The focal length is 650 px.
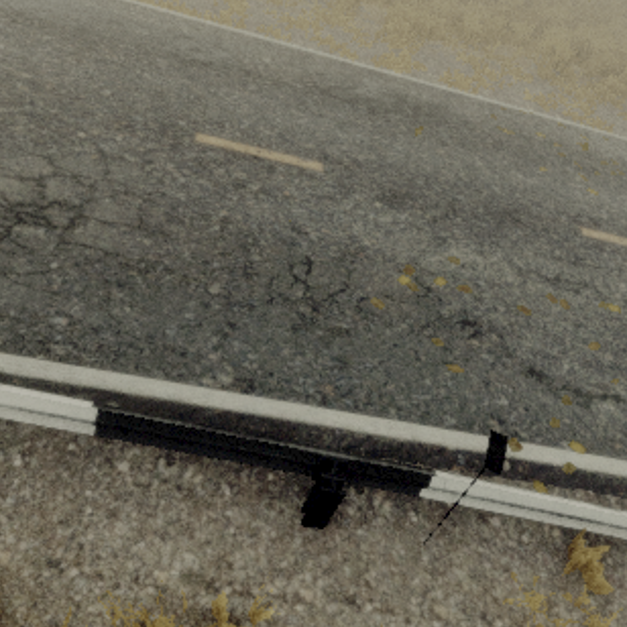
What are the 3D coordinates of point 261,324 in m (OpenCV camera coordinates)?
(-0.46, 0.12, 5.88)

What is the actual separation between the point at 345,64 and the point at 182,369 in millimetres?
7007

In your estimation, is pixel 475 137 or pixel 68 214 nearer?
pixel 68 214

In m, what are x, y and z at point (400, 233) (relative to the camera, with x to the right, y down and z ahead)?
(0.98, -0.87, 7.38)

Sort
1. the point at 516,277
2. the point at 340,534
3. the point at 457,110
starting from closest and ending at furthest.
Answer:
the point at 340,534 → the point at 516,277 → the point at 457,110

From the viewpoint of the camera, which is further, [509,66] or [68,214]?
[509,66]

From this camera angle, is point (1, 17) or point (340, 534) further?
point (1, 17)

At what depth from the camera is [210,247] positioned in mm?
6412

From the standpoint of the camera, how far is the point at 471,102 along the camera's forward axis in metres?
10.8

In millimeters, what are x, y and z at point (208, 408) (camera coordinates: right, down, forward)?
(-827, 773, 5166)

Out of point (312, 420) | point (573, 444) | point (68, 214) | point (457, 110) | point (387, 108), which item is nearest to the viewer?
point (312, 420)

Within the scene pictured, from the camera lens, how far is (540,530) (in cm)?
526

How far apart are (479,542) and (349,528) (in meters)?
1.08

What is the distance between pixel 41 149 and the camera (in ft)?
22.3

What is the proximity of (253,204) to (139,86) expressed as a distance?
2.47 meters

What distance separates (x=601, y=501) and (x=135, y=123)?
20.5ft

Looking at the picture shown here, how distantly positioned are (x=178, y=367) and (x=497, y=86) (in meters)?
9.28

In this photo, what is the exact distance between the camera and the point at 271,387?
5438mm

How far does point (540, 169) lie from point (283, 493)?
6648mm

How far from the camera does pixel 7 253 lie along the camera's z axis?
571 centimetres

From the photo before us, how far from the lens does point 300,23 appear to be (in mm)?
11562

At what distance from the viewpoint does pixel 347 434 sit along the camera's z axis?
5.33 metres

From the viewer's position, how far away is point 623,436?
6067 mm
